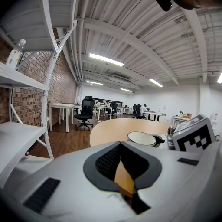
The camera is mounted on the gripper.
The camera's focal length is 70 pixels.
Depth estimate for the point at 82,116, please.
188 centimeters.
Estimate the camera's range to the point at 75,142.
128 centimeters.
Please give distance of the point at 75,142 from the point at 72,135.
33 centimeters.
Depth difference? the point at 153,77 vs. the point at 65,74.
107 centimeters.
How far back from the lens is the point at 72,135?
153 centimeters.
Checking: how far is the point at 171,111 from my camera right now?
286 centimeters.
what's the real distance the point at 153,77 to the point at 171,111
225 centimeters.
